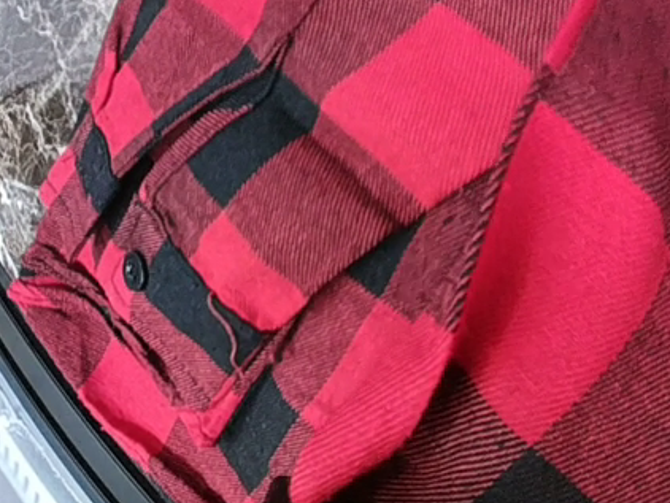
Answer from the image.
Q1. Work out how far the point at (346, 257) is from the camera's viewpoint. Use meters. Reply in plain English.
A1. The point at (346, 257) sits about 0.119 m away.

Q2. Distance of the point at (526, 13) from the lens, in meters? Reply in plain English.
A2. 0.096 m or so.

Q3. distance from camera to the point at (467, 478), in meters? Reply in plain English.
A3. Maybe 0.103 m.

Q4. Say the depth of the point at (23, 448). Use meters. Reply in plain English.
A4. That's 0.241 m.

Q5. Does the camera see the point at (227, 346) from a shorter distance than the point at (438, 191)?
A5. No

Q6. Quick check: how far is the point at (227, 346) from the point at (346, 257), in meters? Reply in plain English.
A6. ~0.047 m

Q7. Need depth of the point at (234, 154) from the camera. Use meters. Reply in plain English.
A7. It's about 0.129 m away.

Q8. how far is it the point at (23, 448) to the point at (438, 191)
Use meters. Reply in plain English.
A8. 0.254 m or so.

